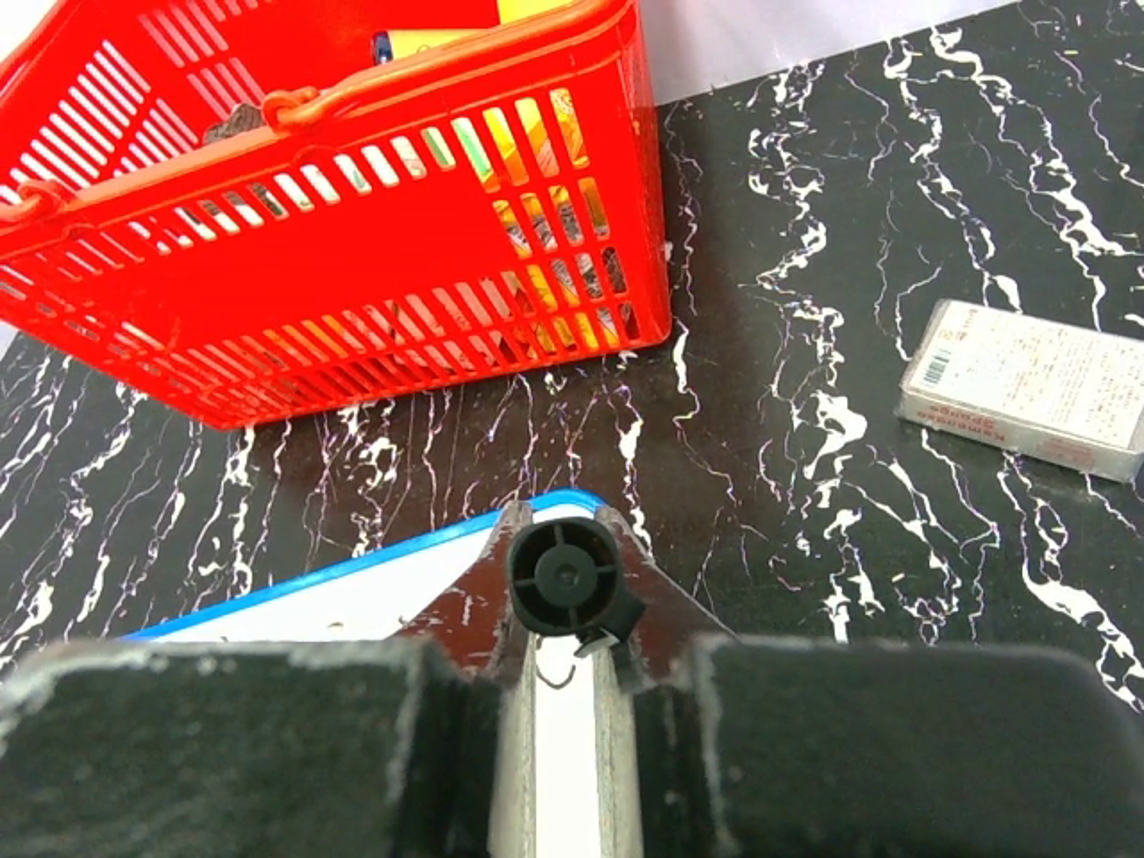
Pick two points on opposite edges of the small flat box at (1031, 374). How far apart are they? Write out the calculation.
Real size ≈ 7.1 cm
Edges: (1015, 450), (1043, 321)
Size in the image = √((1043 - 1015)² + (450 - 321)²) = 132 px
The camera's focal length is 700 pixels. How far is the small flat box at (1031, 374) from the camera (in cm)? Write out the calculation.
Depth = focal length · real size / size in the image = 700 · 7.1 / 132 = 37.7 cm
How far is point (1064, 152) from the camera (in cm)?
45.1
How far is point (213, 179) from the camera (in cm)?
32.6
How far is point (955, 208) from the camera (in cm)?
45.6
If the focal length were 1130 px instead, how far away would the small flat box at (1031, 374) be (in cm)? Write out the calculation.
Depth = focal length · real size / size in the image = 1130 · 7.1 / 132 = 60.8 cm
